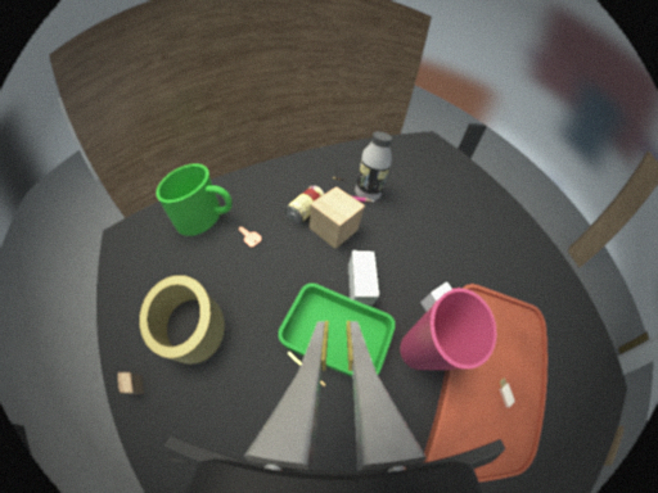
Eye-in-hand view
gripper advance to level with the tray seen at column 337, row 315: 0.113 meters
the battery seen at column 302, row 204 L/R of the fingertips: left
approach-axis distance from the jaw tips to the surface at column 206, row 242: 0.173 meters
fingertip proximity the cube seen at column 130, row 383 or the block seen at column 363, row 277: the block
